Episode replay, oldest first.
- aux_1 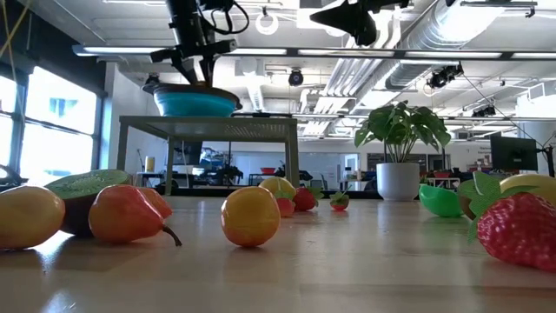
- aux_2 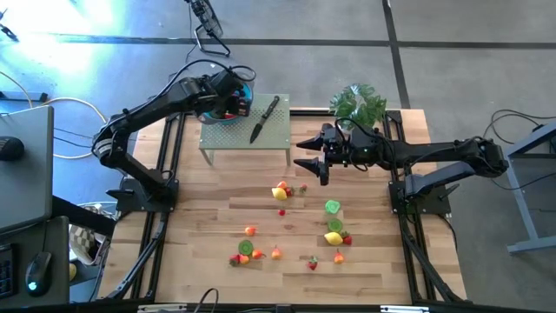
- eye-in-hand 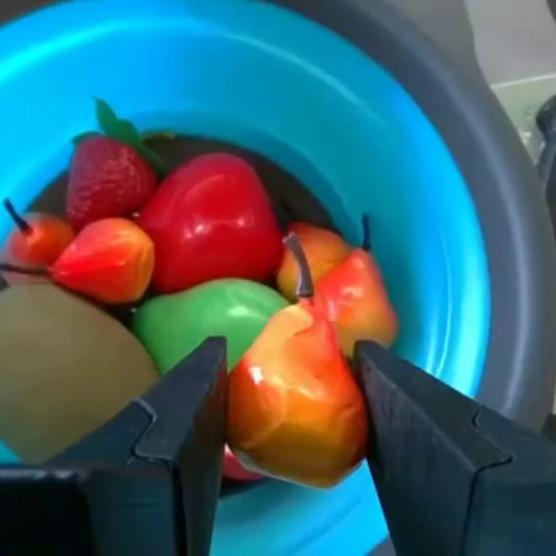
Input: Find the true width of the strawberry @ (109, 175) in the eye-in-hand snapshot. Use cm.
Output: 3.1 centimeters
